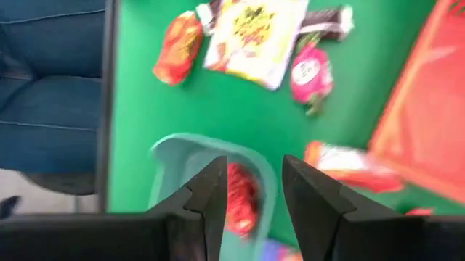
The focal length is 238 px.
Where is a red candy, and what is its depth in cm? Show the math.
Location: (241, 197)
Edge pixels: (241, 237), (244, 167)
Span in the image = sqrt((244 - 241)^2 + (237 - 167)^2) = 70 px
Physical span: about 5.8 cm
Distance = focal length * physical span / span in the image = 238 * 5.8 / 70 = 19.7 cm
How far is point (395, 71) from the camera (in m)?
0.206
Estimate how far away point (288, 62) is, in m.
0.225
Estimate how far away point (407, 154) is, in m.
0.198
